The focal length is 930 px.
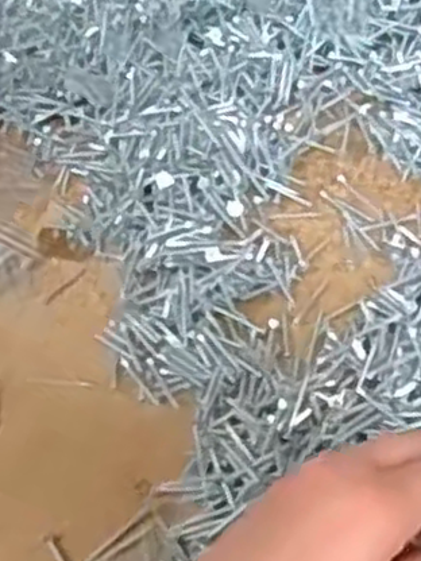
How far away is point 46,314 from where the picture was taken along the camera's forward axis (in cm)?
53.6

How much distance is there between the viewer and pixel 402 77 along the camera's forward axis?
589mm

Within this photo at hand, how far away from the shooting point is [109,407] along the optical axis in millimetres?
482

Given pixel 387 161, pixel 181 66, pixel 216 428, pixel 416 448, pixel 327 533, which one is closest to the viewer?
pixel 327 533

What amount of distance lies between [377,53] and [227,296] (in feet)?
0.772

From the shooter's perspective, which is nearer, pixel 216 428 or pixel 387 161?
pixel 216 428

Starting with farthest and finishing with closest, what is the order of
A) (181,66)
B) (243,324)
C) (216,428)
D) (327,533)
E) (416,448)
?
(181,66) → (243,324) → (216,428) → (416,448) → (327,533)

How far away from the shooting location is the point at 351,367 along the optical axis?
17.97 inches

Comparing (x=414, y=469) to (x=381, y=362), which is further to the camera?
(x=381, y=362)

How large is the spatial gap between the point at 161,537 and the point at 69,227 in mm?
220

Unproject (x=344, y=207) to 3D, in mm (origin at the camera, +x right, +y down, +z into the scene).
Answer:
(79, -43, 541)

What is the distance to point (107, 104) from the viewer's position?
2.042 feet

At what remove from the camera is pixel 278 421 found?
430 millimetres

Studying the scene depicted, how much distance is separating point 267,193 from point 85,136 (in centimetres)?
13.4

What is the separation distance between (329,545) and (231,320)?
0.221 m

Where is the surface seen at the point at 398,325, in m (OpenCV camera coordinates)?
(0.093, 0.022, 0.452)

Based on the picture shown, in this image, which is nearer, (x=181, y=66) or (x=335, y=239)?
(x=335, y=239)

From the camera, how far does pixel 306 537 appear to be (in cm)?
29.0

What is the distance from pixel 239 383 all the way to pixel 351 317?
6.9cm

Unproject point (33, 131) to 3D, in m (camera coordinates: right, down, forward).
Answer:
(-0.121, -0.102, 0.640)

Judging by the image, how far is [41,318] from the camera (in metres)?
0.534

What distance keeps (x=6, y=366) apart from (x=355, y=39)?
0.320 meters

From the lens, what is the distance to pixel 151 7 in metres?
0.637
